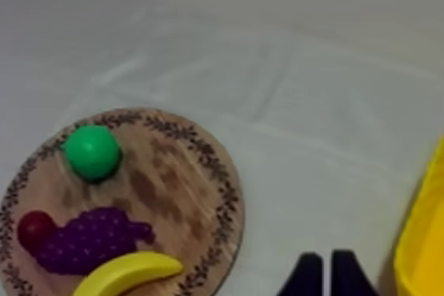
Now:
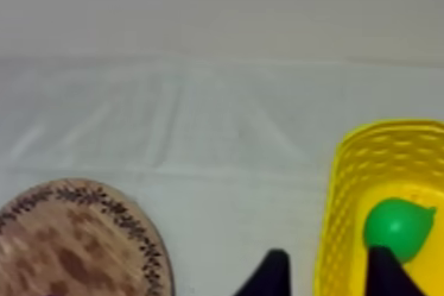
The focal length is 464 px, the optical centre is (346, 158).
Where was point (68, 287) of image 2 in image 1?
[132, 206]
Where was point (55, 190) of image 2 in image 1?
[144, 117]
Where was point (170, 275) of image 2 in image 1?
[242, 221]
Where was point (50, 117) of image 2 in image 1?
[154, 53]
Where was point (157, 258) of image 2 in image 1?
[233, 203]
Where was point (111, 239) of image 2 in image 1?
[190, 175]
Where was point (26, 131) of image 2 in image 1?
[127, 58]
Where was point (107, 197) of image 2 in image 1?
[197, 137]
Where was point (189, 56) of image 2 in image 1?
[303, 38]
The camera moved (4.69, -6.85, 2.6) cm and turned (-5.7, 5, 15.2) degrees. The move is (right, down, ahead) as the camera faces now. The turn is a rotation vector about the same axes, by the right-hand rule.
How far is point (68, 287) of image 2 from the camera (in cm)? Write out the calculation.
Match in image 1: (132, 206)
Lens distortion: too large to triangulate
Estimated depth ≈ 43.2 cm
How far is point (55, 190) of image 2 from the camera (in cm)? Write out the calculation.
Match in image 1: (144, 117)
Lens distortion: too large to triangulate
Estimated depth ≈ 48.3 cm
